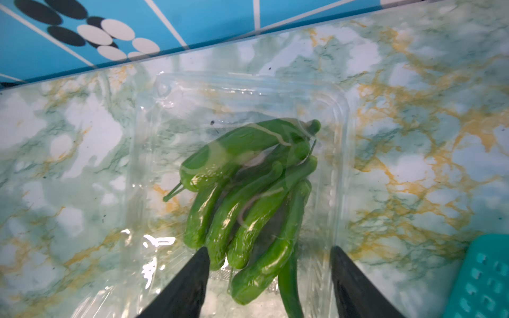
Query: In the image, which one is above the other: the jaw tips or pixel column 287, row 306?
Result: the jaw tips
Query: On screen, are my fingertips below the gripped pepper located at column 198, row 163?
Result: yes
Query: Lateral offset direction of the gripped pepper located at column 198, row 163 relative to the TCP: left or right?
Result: left
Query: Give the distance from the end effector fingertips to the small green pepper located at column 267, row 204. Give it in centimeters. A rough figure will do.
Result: 3 centimeters
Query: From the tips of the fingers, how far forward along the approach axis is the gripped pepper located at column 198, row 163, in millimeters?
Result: 43 millimeters
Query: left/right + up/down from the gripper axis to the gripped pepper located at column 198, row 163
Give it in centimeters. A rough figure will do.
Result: 4 centimeters to the left, 3 centimeters up
